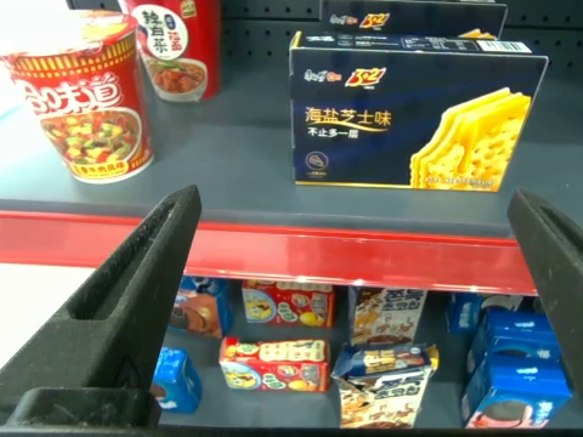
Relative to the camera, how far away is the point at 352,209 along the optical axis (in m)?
0.274

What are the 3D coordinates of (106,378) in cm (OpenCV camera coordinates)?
(-3.4, 2.9, 7.4)

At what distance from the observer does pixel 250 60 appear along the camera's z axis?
18.74 inches

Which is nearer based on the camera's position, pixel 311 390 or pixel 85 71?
pixel 85 71

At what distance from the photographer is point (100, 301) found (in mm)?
89

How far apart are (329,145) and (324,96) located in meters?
0.036

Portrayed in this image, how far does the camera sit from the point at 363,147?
0.911ft

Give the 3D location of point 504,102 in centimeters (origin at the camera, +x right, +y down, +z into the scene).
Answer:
(13.5, -7.3, 24.1)

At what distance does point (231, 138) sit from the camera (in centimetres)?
35.7

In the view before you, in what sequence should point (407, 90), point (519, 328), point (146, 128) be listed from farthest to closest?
point (519, 328) > point (146, 128) > point (407, 90)

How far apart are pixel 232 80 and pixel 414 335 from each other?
1.585 ft

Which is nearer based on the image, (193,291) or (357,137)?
(357,137)

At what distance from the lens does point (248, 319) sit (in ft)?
2.195

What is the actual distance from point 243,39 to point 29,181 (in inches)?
10.72

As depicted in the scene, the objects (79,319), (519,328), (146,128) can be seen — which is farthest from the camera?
(519,328)

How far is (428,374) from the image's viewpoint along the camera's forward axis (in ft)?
1.490

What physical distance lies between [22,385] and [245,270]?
0.217 meters

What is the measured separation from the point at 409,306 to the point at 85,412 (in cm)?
55.5

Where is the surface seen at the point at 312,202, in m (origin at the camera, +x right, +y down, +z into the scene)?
(0.016, -0.012, 0.283)

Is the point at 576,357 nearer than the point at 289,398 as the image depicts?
Yes

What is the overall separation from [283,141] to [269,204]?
89 mm

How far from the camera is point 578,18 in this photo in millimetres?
402

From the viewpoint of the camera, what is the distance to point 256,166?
0.323 meters
